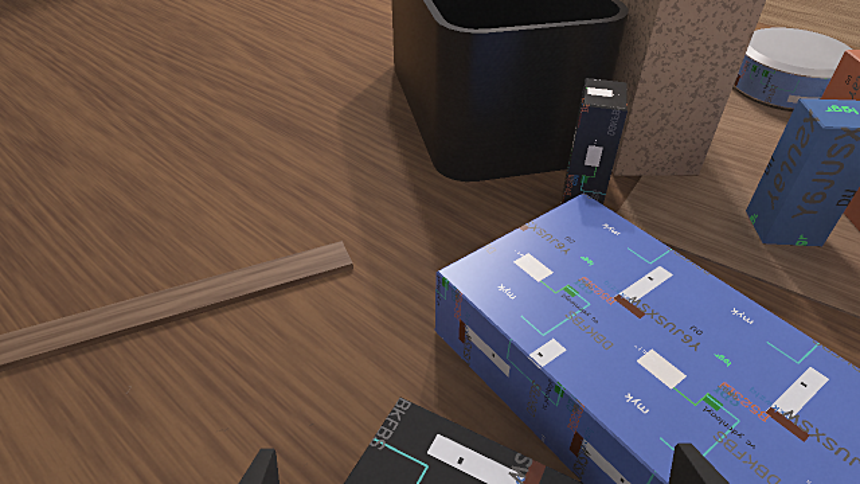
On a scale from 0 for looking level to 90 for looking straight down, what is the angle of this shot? about 42 deg
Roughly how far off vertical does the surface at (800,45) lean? about 90 deg
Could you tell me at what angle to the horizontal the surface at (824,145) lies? about 90 deg
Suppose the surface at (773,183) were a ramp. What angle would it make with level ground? about 90 deg
